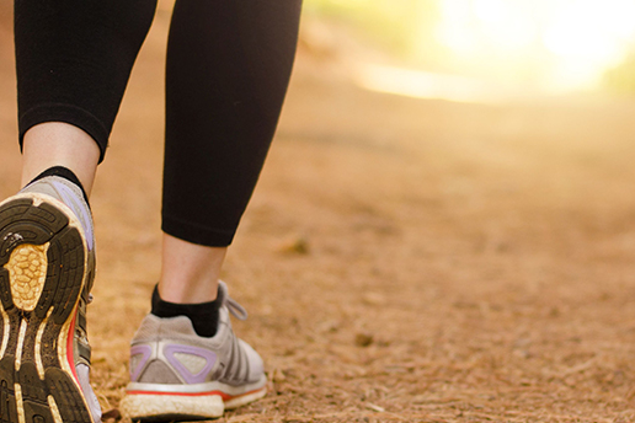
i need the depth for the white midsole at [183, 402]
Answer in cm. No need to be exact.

The white midsole at [183, 402] sits about 94 cm away.

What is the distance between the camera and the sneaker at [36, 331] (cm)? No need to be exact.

The depth is 77 cm.

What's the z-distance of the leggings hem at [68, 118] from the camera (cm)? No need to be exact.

It's 81 cm away.

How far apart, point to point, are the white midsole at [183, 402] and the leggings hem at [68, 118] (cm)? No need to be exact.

roughly 30 cm

